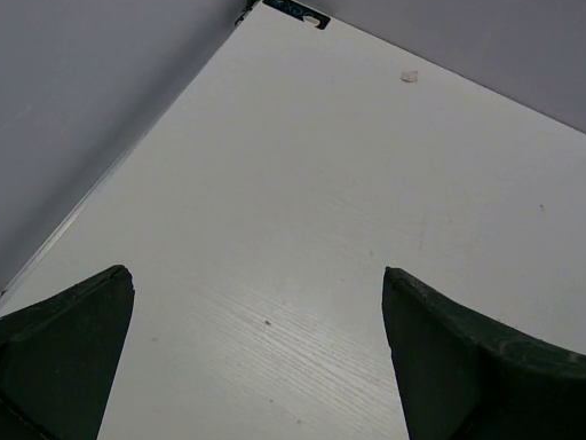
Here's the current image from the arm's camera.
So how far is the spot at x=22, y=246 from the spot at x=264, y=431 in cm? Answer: 33.9 centimeters
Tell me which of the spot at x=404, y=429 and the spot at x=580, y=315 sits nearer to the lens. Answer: The spot at x=404, y=429
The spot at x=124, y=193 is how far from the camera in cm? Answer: 53.2 centimeters
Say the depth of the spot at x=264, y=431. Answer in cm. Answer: 43.8 centimeters
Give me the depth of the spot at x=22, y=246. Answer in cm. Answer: 49.7 centimeters
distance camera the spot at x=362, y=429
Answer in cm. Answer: 45.3 centimeters
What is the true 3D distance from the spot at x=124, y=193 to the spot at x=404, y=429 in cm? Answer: 40.8 centimeters
